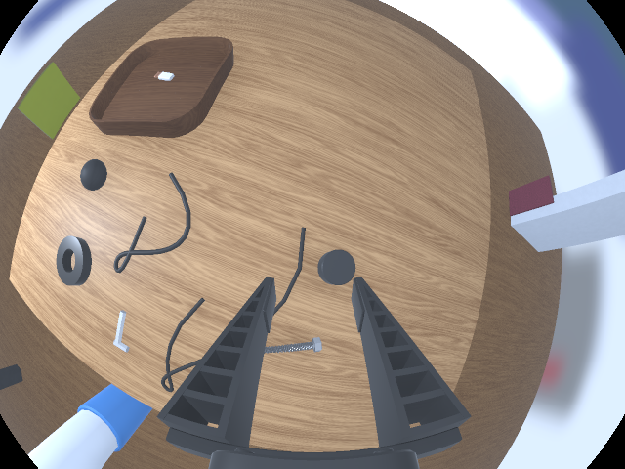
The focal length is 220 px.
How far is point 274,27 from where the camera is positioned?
1.065ft

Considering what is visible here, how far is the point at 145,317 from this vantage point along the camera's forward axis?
0.204m

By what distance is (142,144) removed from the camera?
235 millimetres

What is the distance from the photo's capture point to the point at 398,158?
12.43 inches

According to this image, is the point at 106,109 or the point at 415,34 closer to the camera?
the point at 106,109

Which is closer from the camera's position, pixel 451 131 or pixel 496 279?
pixel 451 131

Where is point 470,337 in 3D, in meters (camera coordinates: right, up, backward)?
(0.275, -0.179, -0.294)

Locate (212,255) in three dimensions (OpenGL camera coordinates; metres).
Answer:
(-0.113, -0.024, -0.236)

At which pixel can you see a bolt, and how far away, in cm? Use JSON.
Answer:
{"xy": [297, 347], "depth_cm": 22.8}

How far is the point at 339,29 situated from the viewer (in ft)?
1.190

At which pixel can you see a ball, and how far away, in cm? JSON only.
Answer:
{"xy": [94, 174], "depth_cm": 18.1}

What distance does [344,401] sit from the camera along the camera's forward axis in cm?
23.6

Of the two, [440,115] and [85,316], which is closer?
[85,316]

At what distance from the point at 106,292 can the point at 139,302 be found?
5.5cm

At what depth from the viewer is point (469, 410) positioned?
125.2 cm

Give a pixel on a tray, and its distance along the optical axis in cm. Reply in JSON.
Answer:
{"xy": [163, 96], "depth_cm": 24.9}

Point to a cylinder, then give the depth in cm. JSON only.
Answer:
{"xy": [336, 267], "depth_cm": 24.3}

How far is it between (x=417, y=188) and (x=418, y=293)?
0.157 metres

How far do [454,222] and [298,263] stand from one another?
26.7cm

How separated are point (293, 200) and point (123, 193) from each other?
0.762 ft

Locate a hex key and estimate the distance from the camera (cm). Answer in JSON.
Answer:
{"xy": [120, 331], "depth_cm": 18.5}

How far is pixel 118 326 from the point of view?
7.25 inches
